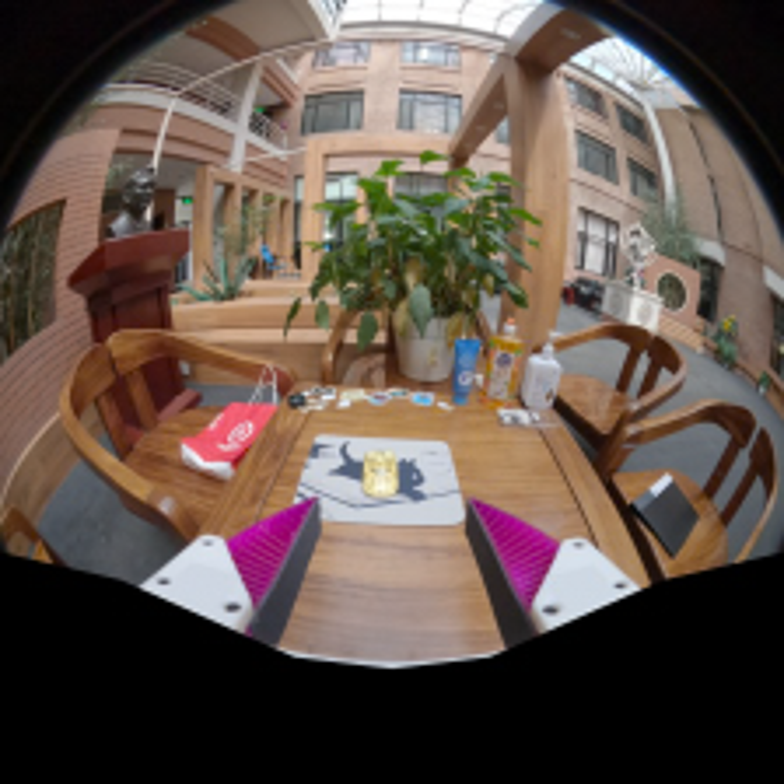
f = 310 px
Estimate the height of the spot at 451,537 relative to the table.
Its height is 0 mm.
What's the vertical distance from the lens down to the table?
It's 360 mm up.
